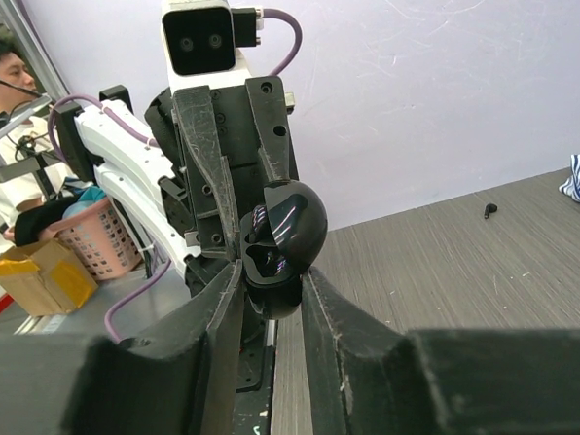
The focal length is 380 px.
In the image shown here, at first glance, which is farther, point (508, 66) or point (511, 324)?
point (508, 66)

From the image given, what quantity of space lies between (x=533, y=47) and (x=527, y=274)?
399mm

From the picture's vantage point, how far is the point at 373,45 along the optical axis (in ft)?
2.112

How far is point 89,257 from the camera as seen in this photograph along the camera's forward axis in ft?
2.628

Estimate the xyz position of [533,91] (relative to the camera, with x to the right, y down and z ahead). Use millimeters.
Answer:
(421, -217, 672)

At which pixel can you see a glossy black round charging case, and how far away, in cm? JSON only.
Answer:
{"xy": [281, 243], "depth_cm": 13.1}

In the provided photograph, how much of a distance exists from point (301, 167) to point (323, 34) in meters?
0.236

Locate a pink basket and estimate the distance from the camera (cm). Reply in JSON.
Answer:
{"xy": [93, 243], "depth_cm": 78.7}

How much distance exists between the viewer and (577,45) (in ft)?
2.096

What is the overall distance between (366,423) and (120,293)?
824mm

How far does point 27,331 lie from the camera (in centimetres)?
76.2

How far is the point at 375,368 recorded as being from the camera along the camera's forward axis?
0.143 feet

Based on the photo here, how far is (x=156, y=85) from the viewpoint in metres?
0.683

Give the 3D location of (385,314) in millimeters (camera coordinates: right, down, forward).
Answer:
(125, 127, 500)

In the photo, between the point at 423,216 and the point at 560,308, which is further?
the point at 423,216

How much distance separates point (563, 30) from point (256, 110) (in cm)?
65.7

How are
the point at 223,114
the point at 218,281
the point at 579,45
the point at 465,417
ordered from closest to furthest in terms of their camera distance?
the point at 465,417, the point at 218,281, the point at 223,114, the point at 579,45

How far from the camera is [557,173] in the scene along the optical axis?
0.666m

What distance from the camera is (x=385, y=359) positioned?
4.2cm
